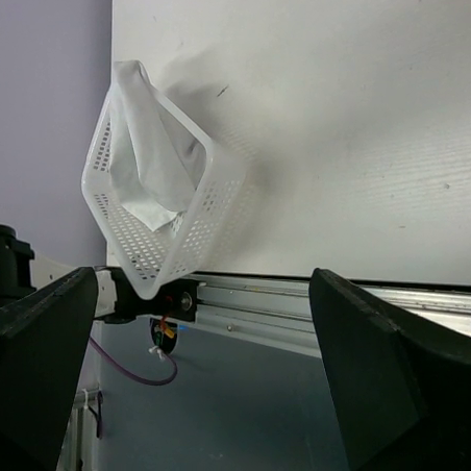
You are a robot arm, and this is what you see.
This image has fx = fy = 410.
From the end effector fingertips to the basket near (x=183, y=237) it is 40 cm.
